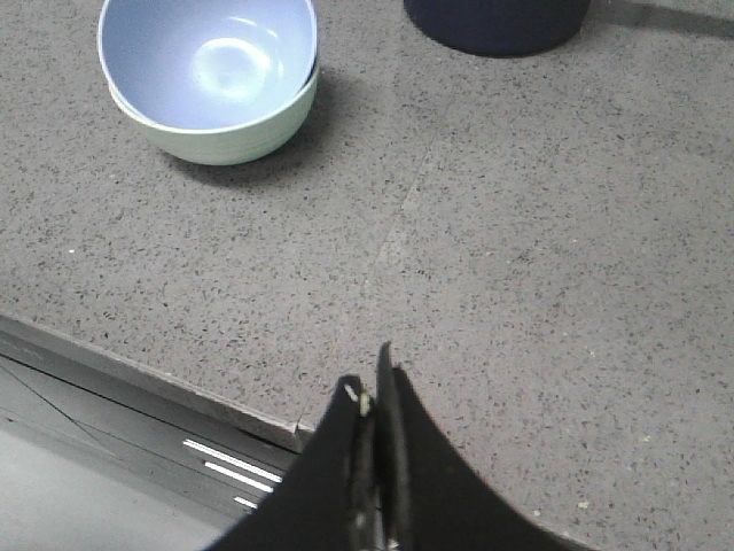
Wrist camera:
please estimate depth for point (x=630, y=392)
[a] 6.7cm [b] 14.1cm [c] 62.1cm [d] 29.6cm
[d] 29.6cm
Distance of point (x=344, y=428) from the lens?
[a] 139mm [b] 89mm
[b] 89mm
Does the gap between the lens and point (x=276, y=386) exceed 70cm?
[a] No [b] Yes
[a] No
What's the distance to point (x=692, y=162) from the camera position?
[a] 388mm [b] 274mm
[a] 388mm
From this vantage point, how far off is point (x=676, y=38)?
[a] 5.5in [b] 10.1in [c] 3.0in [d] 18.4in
[d] 18.4in
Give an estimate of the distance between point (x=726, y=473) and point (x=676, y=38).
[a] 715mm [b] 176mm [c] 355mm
[c] 355mm
